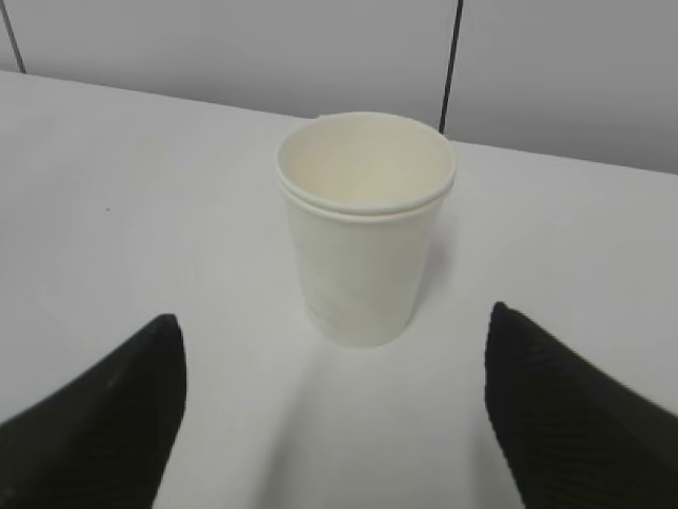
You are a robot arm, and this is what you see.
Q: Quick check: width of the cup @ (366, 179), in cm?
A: Around 6.2 centimeters across.
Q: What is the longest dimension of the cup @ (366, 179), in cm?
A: About 10.2 centimeters, I think.
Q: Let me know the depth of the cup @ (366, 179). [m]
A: Around 0.246 meters.
